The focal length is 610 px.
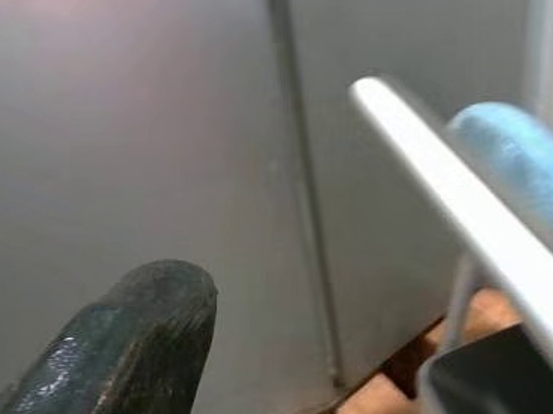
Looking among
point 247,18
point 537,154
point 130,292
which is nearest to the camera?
point 130,292

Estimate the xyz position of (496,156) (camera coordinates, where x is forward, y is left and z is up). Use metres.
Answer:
(0.452, -0.169, 0.039)

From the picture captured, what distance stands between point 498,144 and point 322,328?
39.4cm

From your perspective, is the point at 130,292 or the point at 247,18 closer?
the point at 130,292

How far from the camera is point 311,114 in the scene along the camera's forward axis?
613mm

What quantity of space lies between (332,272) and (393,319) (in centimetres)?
17.4

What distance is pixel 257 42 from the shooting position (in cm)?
55.7

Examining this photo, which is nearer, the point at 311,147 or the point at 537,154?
the point at 537,154

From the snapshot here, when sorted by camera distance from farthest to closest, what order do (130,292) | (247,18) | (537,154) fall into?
1. (247,18)
2. (537,154)
3. (130,292)

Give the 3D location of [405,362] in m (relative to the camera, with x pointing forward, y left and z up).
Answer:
(0.909, -0.199, -0.242)

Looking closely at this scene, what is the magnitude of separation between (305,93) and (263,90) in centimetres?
4.5

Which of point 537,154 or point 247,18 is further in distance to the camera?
point 247,18

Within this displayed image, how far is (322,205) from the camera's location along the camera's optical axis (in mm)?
668

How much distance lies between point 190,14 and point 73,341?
0.48 m

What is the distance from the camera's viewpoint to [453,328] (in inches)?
24.91

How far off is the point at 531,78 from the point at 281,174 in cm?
44.4

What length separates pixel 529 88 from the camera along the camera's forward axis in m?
0.85

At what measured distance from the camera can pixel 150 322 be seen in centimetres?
7.4

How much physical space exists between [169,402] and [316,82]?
54.6 cm

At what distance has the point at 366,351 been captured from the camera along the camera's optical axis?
83.6cm

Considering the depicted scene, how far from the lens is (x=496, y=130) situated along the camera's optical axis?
459mm

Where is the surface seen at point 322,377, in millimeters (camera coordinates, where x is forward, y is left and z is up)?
(812, -61, -234)

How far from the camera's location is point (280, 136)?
1.997ft
